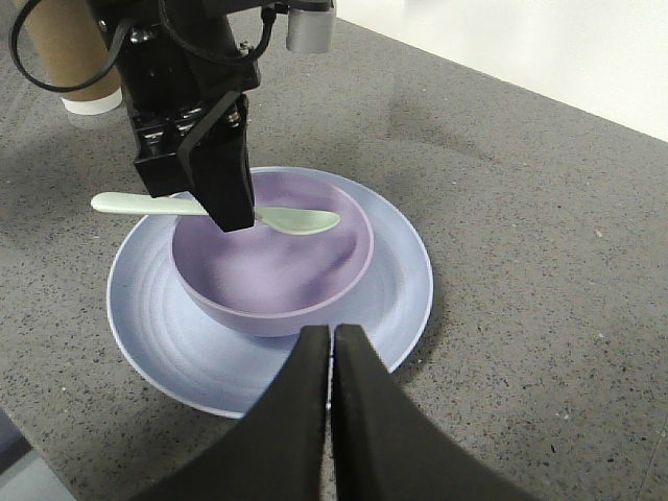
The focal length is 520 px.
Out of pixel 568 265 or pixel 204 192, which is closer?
pixel 204 192

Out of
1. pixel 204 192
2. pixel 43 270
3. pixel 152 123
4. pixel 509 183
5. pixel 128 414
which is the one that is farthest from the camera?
pixel 509 183

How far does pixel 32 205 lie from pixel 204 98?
276mm

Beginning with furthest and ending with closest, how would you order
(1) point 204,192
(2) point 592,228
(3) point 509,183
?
(3) point 509,183 → (2) point 592,228 → (1) point 204,192

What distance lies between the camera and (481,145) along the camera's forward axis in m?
0.54

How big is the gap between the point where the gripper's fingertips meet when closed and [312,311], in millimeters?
187

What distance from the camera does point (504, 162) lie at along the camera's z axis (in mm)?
523

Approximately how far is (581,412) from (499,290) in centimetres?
10.3

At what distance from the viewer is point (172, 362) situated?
33.8 centimetres

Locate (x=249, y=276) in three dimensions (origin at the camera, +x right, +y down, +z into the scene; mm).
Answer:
(-63, 28, 389)

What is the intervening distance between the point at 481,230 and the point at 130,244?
11.27 inches

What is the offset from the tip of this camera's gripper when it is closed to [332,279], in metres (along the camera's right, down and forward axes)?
(-0.002, 0.000, 0.262)

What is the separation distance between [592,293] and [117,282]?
0.35 meters

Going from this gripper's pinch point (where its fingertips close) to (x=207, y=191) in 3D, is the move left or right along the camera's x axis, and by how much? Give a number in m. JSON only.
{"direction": "left", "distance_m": 0.071}

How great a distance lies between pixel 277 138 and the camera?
53.6cm

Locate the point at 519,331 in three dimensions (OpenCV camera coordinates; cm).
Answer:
(13.4, 6.8, 38.2)

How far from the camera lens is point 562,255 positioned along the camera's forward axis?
0.44m

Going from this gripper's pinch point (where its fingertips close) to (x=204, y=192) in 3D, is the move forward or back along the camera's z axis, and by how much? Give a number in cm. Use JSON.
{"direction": "forward", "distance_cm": 16.7}

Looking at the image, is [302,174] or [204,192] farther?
[302,174]

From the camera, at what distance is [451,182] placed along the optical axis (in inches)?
19.62

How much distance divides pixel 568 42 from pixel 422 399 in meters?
0.44

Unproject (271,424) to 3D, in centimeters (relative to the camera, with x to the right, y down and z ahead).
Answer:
(-0.9, 2.7, 7.7)

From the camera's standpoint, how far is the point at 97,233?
1.419 feet

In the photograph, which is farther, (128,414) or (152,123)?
(128,414)

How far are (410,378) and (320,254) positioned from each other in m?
0.11

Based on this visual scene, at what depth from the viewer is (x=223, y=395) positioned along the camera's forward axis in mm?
320

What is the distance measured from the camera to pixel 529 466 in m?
0.31
